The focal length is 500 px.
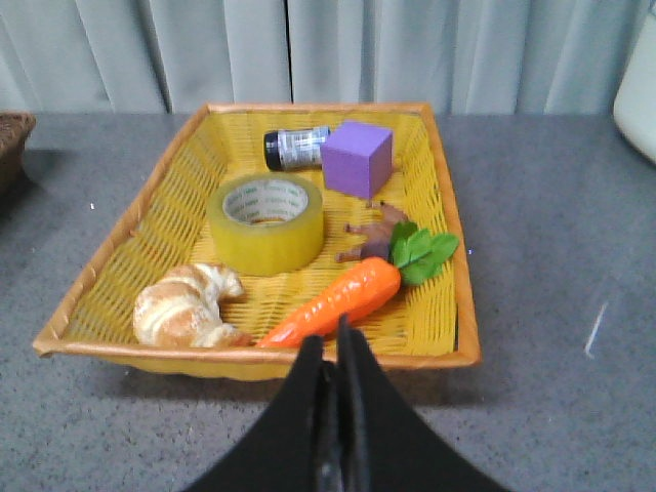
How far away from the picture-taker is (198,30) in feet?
2.35

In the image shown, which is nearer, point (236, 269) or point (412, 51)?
point (236, 269)

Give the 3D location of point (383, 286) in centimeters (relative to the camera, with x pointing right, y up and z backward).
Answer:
(4.7, -4.1, -39.8)

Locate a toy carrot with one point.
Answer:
(343, 297)

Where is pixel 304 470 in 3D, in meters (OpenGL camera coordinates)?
(-0.002, -0.030, -0.065)

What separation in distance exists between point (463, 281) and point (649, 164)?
40.6cm

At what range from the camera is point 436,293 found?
393 millimetres

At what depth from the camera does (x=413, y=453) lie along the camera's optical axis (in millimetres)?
68

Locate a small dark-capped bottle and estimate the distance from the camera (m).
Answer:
(292, 147), 0.581 m

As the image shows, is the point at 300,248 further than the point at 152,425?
Yes

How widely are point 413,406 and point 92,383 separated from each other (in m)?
0.24

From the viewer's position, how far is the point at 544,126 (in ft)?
2.33

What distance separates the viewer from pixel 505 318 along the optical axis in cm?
43.1

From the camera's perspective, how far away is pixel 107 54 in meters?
0.73

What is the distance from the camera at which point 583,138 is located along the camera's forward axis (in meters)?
0.68

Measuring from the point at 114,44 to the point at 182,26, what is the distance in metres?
0.10

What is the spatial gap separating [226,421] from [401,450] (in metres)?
0.32

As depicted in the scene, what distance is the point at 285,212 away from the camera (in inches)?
20.58

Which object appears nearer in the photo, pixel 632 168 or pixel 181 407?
pixel 181 407

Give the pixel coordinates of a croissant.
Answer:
(186, 305)

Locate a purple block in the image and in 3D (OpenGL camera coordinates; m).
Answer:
(358, 158), at (0.035, 0.079, -0.524)

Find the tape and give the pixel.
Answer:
[268, 221]
